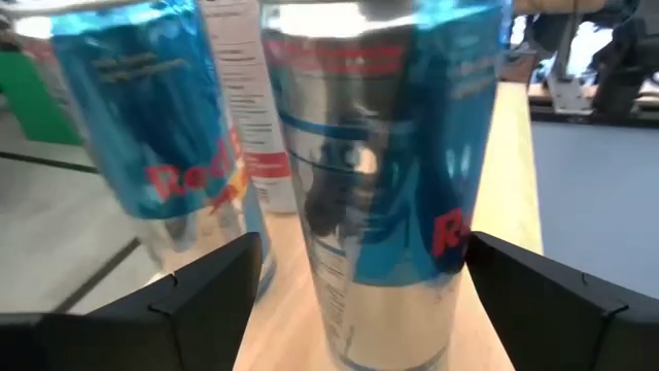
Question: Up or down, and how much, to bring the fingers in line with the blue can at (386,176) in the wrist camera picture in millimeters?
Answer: up by 33

